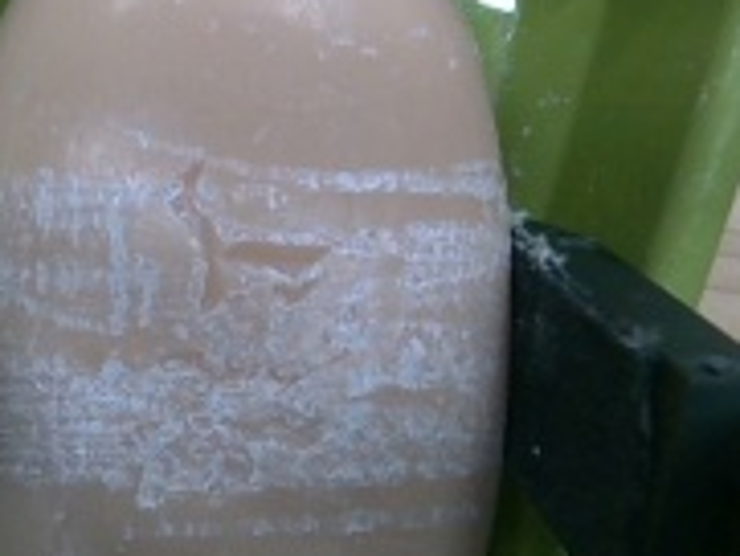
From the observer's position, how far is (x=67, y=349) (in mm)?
74

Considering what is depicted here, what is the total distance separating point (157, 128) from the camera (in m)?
0.072

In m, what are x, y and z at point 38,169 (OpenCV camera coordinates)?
(-0.028, -0.009, 0.072)

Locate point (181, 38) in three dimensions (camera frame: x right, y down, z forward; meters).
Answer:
(-0.016, -0.020, 0.073)

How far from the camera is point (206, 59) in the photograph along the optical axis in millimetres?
73

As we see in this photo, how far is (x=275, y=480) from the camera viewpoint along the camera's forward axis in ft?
0.257

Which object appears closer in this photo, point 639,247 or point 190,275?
point 190,275

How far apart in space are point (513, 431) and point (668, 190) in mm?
30

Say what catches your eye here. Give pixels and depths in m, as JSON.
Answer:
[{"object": "green soap dish", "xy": [737, 14], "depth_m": 0.101}]

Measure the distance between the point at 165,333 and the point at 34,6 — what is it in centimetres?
3.3

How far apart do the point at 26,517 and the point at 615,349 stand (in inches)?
2.11

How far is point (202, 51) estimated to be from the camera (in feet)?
0.241

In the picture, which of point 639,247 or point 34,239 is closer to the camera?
point 34,239

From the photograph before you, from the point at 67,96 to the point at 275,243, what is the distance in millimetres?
22

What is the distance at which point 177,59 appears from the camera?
7.3cm

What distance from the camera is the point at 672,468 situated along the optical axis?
0.075 m

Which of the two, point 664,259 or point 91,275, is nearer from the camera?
point 91,275

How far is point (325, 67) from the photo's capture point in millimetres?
76
